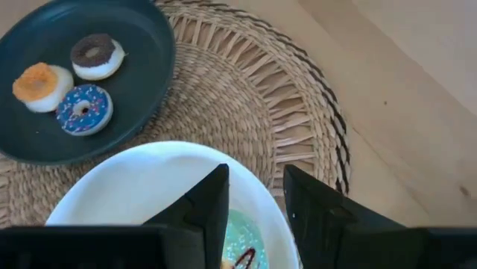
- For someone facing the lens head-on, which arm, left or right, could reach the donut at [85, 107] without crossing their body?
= right
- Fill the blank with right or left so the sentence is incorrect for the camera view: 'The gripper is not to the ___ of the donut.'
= right
